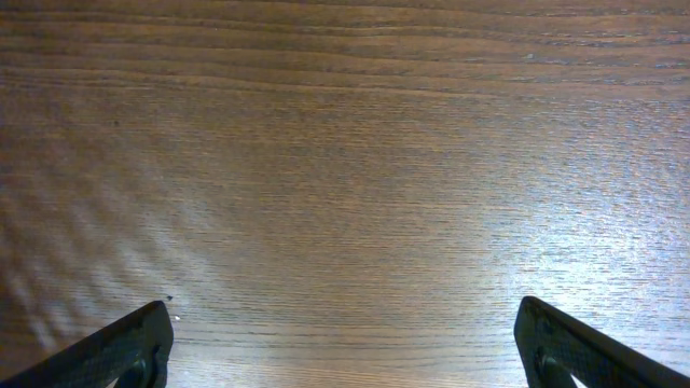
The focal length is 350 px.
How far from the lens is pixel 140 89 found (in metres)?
0.161

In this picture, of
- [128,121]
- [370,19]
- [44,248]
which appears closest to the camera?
[370,19]

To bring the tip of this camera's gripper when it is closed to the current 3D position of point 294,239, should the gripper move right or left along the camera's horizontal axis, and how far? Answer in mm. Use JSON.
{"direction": "left", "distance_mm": 26}

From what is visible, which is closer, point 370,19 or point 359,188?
point 370,19

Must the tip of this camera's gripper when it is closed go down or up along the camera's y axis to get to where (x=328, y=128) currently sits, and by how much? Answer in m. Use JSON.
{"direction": "up", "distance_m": 0.064}

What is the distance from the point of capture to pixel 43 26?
152 millimetres

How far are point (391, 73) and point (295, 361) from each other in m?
0.187

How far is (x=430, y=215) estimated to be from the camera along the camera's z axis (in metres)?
0.177

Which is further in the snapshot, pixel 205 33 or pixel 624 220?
pixel 624 220

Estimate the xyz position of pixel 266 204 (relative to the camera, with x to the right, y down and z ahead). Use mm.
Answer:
(-41, 5, 181)

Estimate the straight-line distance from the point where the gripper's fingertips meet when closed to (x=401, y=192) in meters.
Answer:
0.090

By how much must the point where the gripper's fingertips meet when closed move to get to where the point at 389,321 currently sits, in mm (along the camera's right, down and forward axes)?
(27, 42, 113)

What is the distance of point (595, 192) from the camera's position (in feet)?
0.545

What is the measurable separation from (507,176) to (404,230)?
56 millimetres

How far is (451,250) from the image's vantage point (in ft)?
0.607

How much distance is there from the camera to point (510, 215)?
0.571 ft

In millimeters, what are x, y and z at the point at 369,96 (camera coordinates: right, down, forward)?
(10, -44, 155)

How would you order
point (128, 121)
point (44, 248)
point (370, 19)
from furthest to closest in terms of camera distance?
point (44, 248) > point (128, 121) > point (370, 19)

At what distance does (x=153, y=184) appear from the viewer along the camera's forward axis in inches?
7.14

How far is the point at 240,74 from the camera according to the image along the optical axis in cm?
15.5

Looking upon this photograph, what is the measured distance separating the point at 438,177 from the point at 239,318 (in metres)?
0.147

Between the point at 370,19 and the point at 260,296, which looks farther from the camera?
the point at 260,296

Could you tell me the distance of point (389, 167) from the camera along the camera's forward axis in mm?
168

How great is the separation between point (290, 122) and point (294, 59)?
2.8 cm

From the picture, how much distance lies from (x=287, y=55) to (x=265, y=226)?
87 mm

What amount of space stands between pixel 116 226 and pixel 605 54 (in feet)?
0.823

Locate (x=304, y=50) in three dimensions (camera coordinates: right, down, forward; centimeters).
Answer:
(-1.7, -6.2, 14.9)
